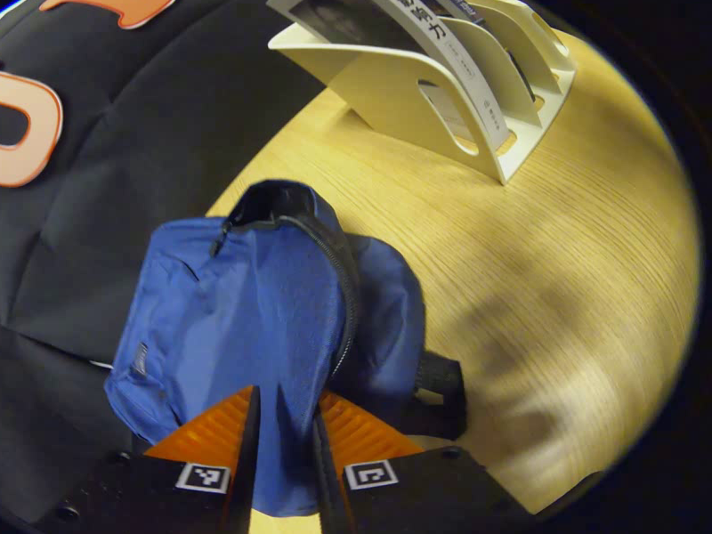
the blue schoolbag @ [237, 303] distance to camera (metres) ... 0.237
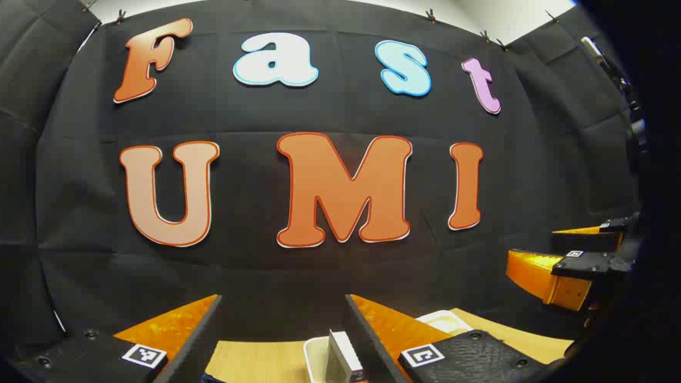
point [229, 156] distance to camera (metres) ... 0.564
